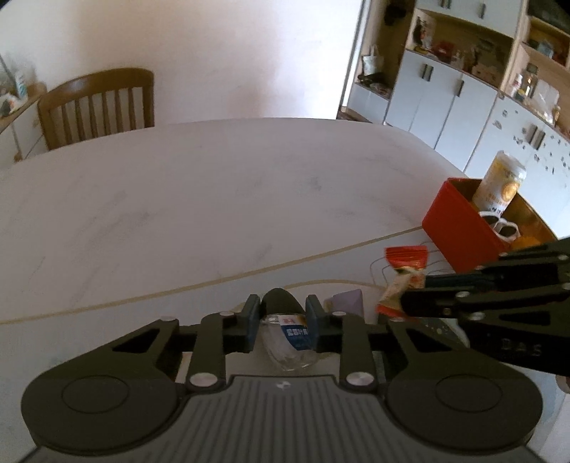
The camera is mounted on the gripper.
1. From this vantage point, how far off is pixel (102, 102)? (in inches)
Around 28 inches.
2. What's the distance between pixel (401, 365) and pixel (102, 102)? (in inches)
Around 42 inches.
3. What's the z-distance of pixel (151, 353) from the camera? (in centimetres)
Around 7 centimetres.
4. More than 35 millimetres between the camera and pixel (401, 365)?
Yes.
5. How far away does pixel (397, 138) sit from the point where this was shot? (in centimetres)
Around 47 centimetres.
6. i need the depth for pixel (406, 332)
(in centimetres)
Around 8 centimetres.
